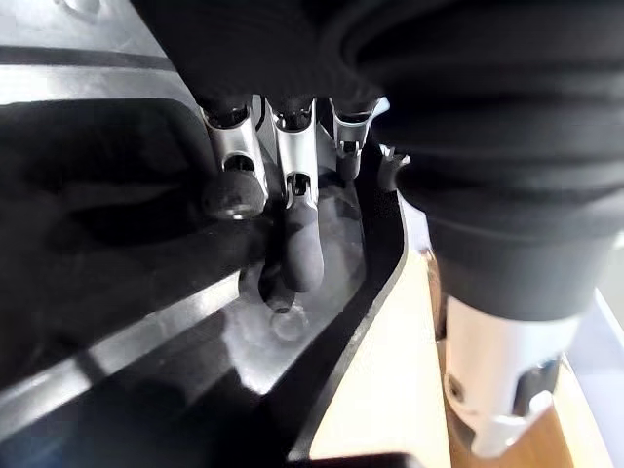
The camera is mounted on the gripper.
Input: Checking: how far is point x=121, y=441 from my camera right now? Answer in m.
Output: 0.10 m.
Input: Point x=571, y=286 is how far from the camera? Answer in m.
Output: 0.06 m.
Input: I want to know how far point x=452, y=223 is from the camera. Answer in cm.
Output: 6 cm.
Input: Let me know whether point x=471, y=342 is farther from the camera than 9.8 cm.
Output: No.
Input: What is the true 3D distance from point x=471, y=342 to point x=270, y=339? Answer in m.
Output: 0.09 m.
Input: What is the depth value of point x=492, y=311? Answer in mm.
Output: 65 mm.
